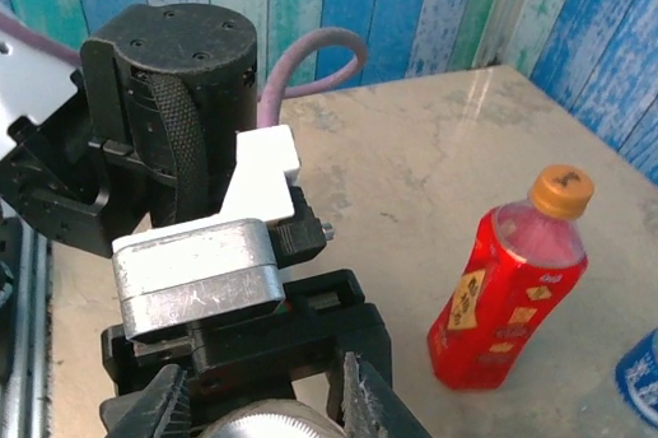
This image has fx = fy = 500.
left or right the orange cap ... right
